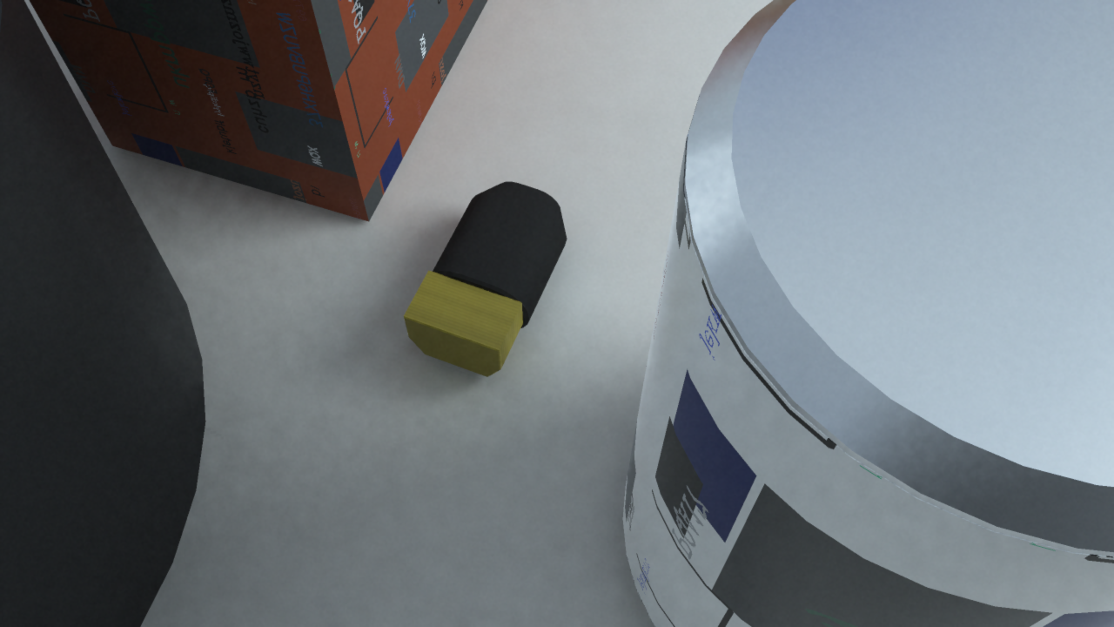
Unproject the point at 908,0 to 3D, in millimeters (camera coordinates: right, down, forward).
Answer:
(38, -34, 110)

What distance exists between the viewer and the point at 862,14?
0.357 feet

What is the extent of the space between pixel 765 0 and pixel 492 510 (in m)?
0.153

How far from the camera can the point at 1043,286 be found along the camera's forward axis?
92 millimetres

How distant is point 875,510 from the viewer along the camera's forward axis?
93mm

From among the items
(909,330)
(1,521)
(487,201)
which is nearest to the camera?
(909,330)

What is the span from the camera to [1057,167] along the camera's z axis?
0.098 meters

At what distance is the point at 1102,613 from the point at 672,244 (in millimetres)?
56

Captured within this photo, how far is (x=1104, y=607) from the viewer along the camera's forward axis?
0.097 meters

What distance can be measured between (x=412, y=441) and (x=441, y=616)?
0.035m

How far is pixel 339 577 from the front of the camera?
189 mm

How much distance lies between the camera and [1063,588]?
0.303 feet

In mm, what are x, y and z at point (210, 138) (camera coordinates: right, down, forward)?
(-75, -38, 221)

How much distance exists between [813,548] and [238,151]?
161 mm

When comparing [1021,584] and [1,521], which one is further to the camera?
[1,521]

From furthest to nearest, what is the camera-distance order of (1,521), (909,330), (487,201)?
(487,201) > (1,521) > (909,330)

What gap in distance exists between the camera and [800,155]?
99mm

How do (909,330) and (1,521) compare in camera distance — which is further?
(1,521)

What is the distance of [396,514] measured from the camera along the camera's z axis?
19.5cm

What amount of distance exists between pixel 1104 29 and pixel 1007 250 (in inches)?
1.28

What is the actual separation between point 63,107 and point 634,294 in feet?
0.381

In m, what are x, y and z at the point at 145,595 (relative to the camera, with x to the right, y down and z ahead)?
(-0.073, 0.050, 0.183)

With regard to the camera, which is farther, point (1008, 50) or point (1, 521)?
point (1, 521)
